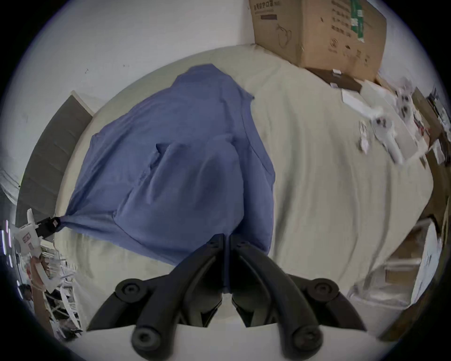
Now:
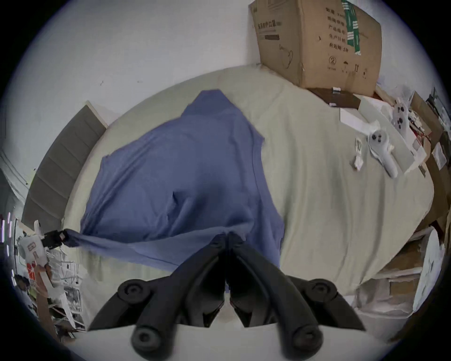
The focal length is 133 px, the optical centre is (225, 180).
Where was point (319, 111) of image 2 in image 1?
[320, 90]
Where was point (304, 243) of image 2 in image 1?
[311, 231]
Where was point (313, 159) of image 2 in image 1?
[316, 136]
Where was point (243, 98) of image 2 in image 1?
[237, 73]
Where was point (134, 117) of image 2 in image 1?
[120, 100]
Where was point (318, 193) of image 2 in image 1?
[324, 173]
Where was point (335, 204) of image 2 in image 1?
[342, 186]
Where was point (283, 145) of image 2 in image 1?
[282, 119]
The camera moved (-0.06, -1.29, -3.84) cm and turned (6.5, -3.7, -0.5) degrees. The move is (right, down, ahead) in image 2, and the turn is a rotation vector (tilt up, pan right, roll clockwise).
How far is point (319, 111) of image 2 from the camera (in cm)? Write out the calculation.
Match in image 1: (320, 90)
Lens distortion: too large to triangulate
Depth by eye ≈ 29.8 cm
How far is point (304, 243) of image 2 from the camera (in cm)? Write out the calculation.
Match in image 1: (311, 231)
Lens distortion: too large to triangulate
Depth by eye ≈ 16.2 cm
